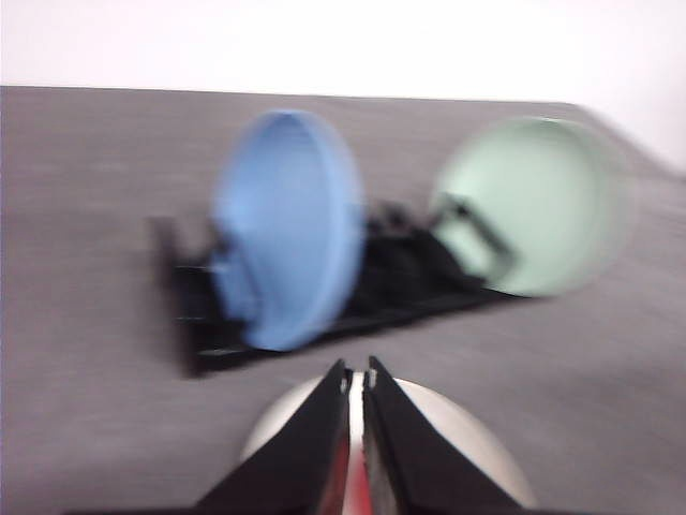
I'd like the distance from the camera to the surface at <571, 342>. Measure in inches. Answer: 21.2 in.
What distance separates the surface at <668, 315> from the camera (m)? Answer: 0.608 m.
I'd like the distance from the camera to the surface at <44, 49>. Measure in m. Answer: 0.643 m.
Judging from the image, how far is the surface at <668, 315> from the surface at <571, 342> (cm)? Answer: 16.7 cm.
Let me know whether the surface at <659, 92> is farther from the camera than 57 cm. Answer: Yep.
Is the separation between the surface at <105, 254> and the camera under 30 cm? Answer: Nope.
